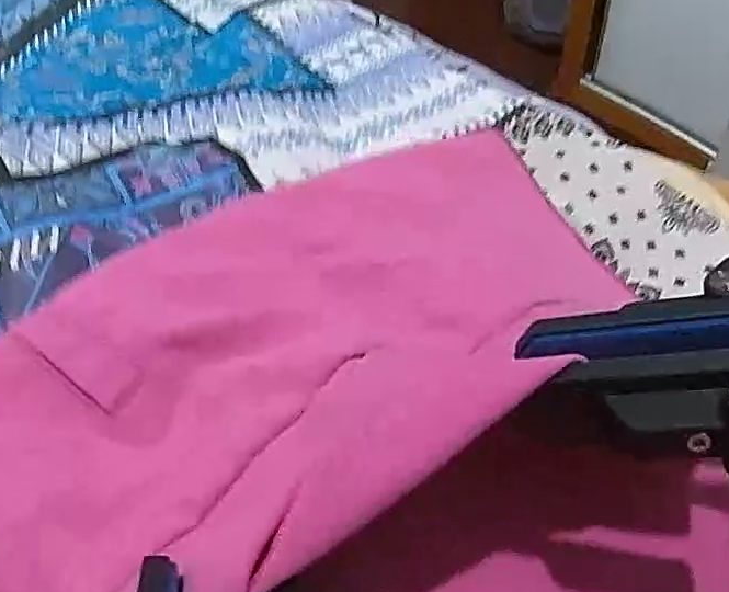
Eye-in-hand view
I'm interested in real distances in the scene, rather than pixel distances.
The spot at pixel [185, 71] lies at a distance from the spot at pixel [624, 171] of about 11.5 inches.
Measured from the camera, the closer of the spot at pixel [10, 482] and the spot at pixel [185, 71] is the spot at pixel [10, 482].
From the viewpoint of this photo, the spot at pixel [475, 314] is 8.7 inches away.
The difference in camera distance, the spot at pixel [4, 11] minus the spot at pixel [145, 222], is 8.1 inches.
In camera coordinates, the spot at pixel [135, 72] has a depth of 16.4 inches.
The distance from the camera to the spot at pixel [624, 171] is 15.7 inches.
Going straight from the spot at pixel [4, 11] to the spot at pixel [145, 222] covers 15.1 inches.
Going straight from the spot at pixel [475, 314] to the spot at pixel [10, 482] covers 5.9 inches.
